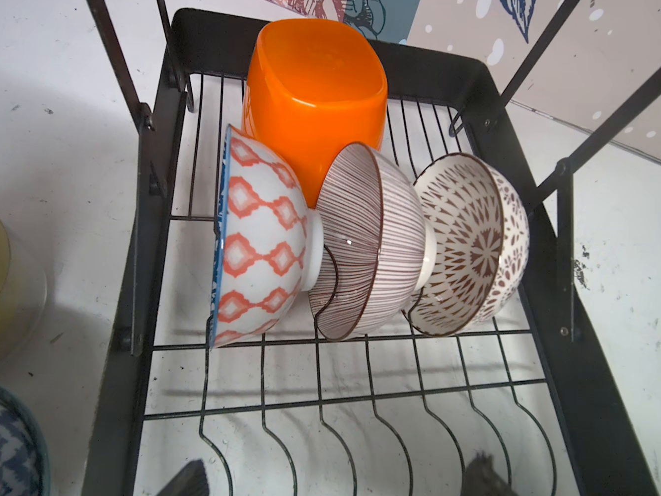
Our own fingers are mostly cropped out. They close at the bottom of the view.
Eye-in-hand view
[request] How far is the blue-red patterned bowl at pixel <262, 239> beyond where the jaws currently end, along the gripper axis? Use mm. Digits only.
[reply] 83
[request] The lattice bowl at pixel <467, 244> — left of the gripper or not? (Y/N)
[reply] N
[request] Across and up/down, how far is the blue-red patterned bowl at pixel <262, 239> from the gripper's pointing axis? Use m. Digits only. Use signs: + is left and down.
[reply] [+0.03, -0.04]
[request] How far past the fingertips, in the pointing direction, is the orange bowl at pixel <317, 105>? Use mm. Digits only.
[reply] 173
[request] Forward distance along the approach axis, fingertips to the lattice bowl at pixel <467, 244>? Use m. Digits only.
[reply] 0.14
